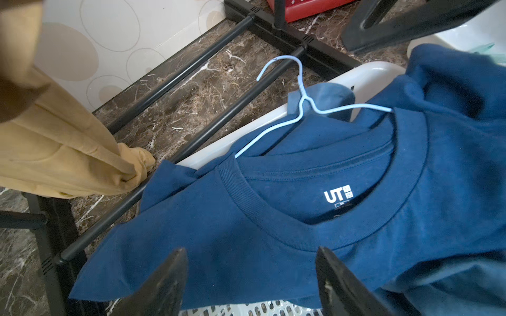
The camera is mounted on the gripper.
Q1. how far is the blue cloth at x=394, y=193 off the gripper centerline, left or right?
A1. Probably 11.5 cm right.

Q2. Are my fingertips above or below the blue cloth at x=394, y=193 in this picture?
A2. In the picture, the fingertips are below the blue cloth at x=394, y=193.

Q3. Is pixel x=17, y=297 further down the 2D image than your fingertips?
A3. Yes.

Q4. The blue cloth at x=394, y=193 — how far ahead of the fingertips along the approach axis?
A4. 5.3 cm more.

